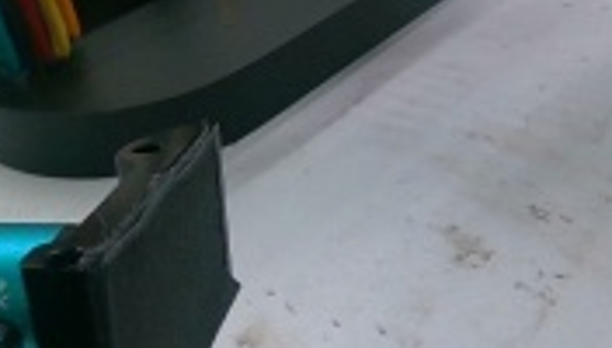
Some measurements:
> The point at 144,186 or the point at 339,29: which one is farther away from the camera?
the point at 339,29
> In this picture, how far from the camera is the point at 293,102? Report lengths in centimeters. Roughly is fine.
33 centimeters
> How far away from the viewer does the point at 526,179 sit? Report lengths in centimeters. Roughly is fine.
27 centimeters
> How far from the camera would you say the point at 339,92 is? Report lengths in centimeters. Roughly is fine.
33 centimeters
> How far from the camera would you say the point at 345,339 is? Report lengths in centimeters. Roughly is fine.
23 centimeters
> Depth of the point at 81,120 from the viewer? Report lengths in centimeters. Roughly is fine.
29 centimeters
